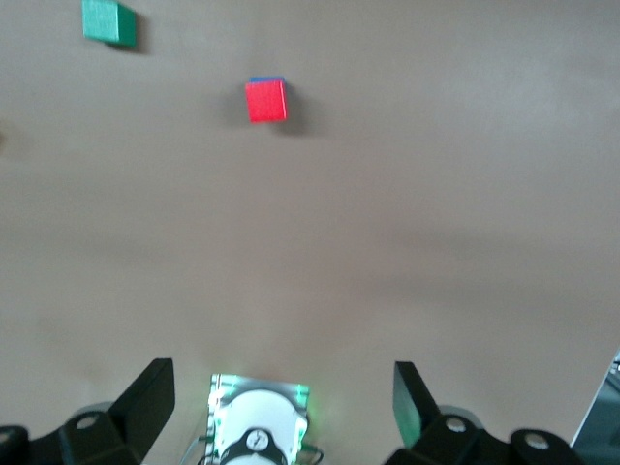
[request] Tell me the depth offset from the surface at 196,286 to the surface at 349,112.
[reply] -4 inches
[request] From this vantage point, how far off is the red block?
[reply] 20 inches
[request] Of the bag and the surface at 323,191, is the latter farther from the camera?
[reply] I'd need a view that shows the bag, and this one doesn't.
